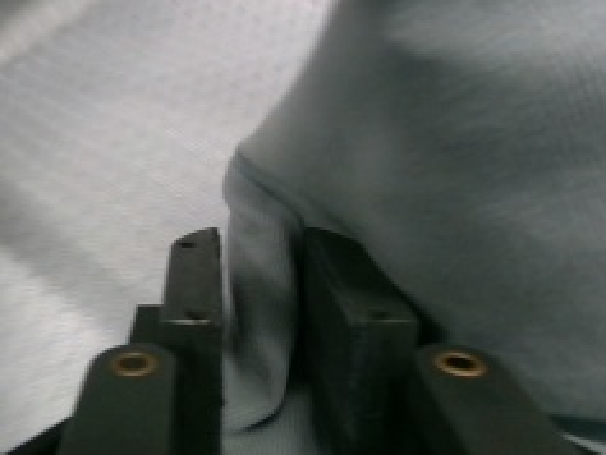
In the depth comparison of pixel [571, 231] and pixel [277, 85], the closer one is pixel [571, 231].
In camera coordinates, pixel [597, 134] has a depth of 70 mm.
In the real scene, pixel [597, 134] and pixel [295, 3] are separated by 130 mm, point to point.
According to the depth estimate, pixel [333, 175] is 88 mm from the camera.
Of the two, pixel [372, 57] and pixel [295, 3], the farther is pixel [295, 3].
